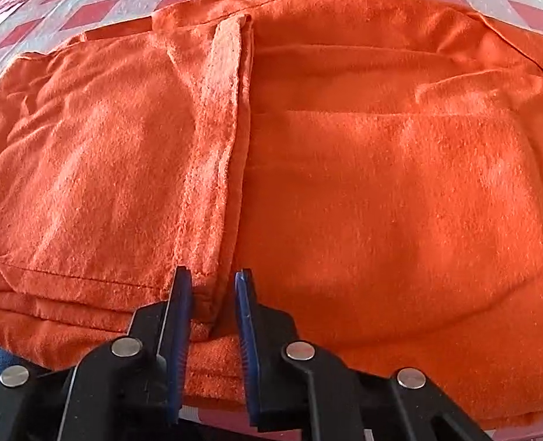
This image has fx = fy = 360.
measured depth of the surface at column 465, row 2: 24.7 cm.
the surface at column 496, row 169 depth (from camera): 13.5 cm.
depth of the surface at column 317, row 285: 13.0 cm.
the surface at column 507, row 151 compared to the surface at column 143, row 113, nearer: The surface at column 507, row 151.
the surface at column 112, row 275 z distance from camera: 13.3 cm.
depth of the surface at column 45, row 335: 12.2 cm.
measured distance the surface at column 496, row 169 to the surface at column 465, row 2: 22.0 cm.
